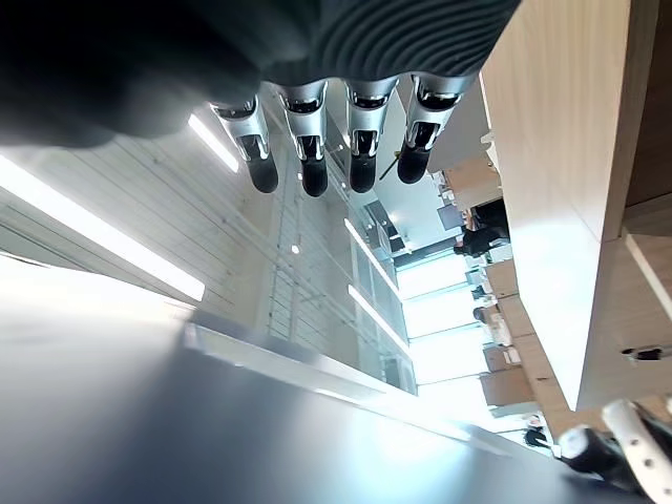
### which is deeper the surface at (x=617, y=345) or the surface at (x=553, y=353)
The surface at (x=553, y=353).

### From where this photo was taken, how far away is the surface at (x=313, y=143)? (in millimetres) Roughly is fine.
About 148 millimetres.

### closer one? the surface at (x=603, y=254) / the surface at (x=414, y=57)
The surface at (x=414, y=57).

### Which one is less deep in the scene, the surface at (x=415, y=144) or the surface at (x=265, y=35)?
The surface at (x=265, y=35).

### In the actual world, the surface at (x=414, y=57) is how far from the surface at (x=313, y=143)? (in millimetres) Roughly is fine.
About 84 millimetres.

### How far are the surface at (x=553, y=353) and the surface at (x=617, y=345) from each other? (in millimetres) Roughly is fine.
About 203 millimetres.

